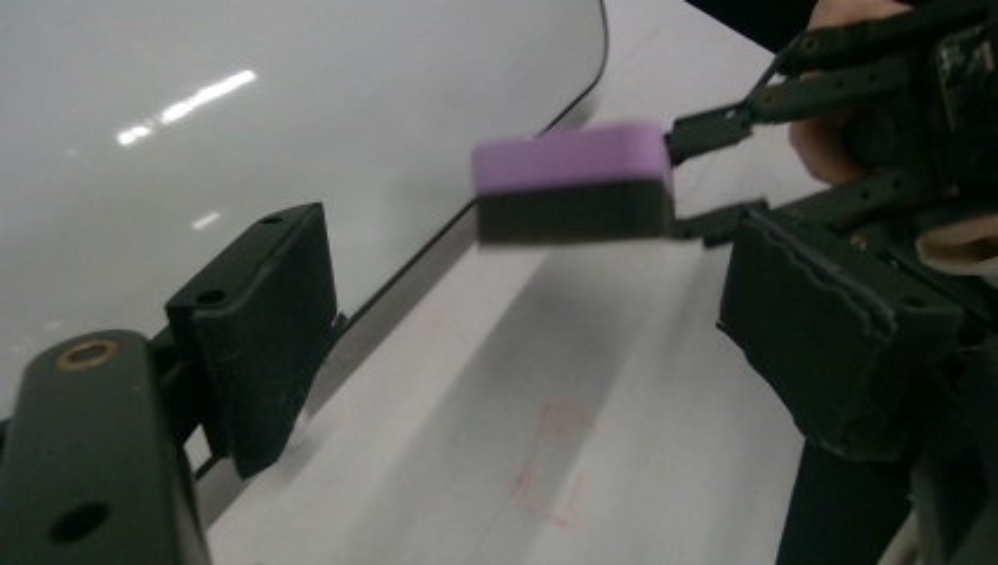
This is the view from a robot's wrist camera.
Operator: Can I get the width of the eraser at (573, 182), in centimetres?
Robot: 2.9 cm
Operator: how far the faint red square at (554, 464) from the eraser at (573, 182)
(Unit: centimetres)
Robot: 12.7 cm
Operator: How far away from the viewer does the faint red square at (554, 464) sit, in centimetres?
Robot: 21.1 cm
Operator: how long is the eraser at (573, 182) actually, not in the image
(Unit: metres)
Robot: 0.052 m
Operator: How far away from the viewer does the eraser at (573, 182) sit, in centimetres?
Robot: 13.5 cm
